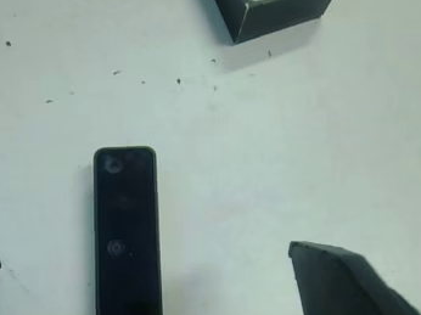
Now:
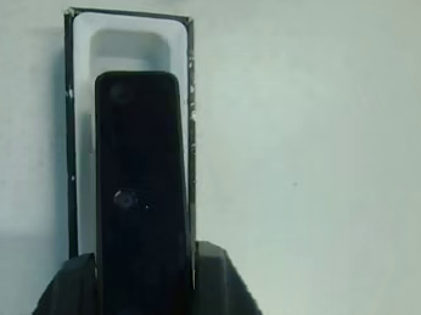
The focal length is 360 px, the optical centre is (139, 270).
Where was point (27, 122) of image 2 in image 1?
out of view
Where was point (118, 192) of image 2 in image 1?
moved
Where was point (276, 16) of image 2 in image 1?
out of view
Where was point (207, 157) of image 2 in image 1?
out of view
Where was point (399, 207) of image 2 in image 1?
out of view
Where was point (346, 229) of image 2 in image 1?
out of view
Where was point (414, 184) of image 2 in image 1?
out of view
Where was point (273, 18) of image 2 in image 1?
out of view
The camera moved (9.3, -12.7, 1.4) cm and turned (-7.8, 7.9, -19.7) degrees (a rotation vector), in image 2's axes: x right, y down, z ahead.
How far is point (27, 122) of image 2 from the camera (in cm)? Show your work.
Match in image 1: out of view, so can't triangulate
Depth by eye ≈ 15.4 cm
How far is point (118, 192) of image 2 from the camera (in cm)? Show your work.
Match in image 1: it moved, so can't triangulate
Depth by eye ≈ 10.9 cm
